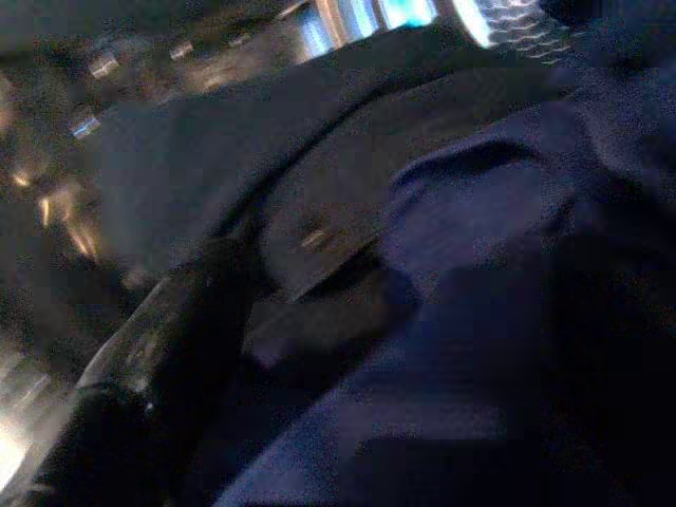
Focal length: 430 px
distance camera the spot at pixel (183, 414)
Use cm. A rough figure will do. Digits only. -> 6
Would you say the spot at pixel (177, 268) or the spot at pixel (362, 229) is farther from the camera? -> spot at pixel (362, 229)
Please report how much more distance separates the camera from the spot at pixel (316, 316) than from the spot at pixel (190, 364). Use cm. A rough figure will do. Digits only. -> 4
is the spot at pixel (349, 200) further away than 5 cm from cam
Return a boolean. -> true
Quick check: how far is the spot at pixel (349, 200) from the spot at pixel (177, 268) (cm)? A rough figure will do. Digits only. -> 5
